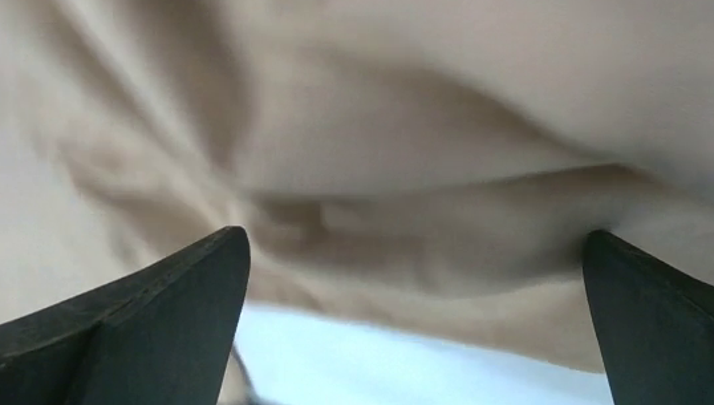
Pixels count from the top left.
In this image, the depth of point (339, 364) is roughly 199 millimetres.
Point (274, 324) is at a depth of 202 millimetres.
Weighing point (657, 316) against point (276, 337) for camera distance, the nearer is point (657, 316).
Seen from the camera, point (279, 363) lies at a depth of 212 millimetres.
